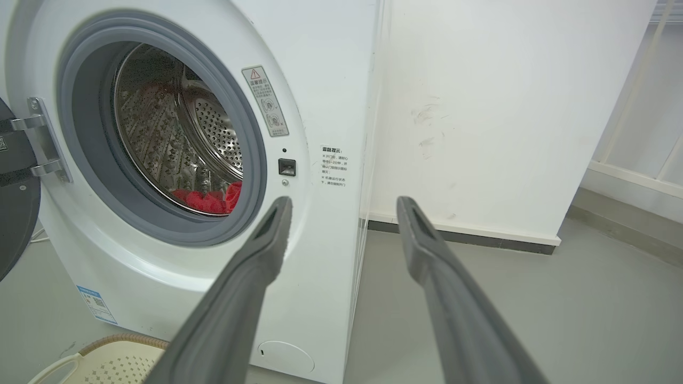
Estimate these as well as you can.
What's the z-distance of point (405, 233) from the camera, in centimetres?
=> about 9.8 centimetres
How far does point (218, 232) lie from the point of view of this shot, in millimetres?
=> about 419 millimetres
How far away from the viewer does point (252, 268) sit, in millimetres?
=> about 77 millimetres
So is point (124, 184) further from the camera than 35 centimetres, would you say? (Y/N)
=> Y
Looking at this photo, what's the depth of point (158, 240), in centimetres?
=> about 46.1 centimetres
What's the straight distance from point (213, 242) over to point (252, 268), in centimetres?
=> about 40.4 centimetres
